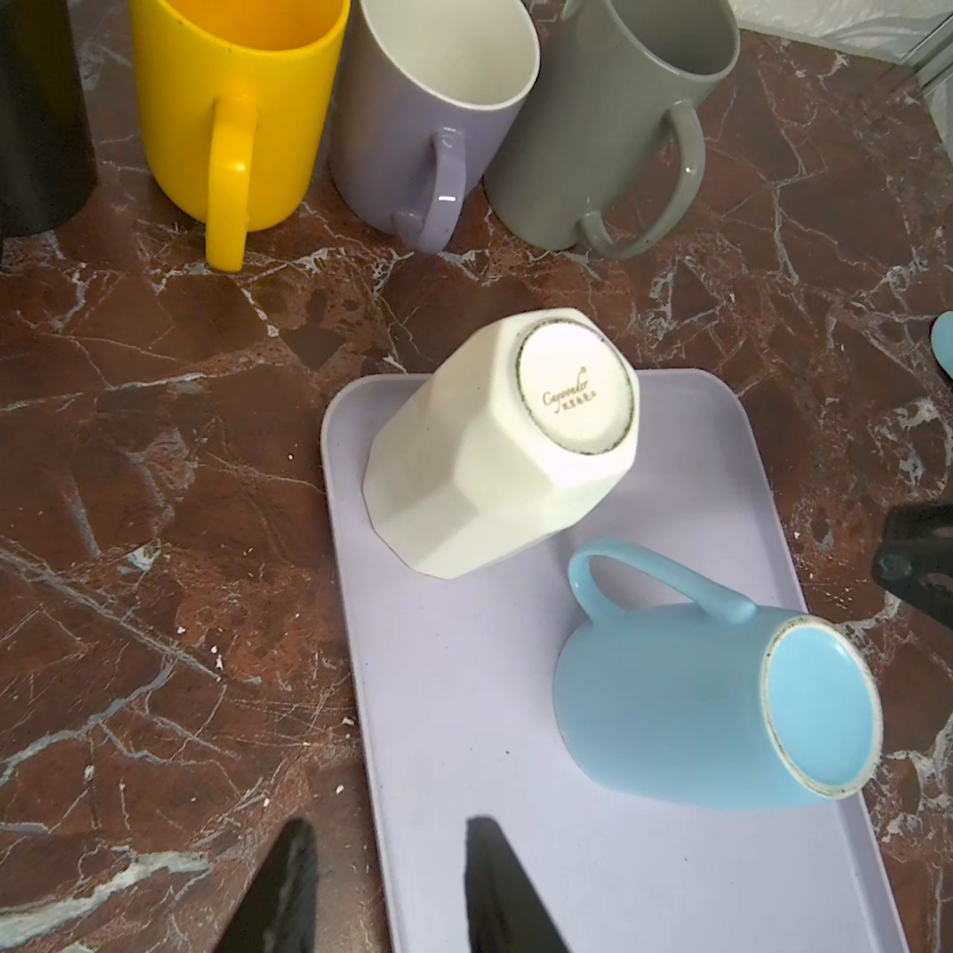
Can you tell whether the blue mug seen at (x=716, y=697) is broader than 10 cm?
nope

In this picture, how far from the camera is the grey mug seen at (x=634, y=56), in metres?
about 0.253 m

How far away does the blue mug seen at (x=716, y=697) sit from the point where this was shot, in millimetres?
about 211 mm

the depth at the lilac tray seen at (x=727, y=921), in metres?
about 0.289 m

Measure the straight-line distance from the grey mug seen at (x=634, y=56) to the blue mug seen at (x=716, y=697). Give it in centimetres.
about 25.1 cm

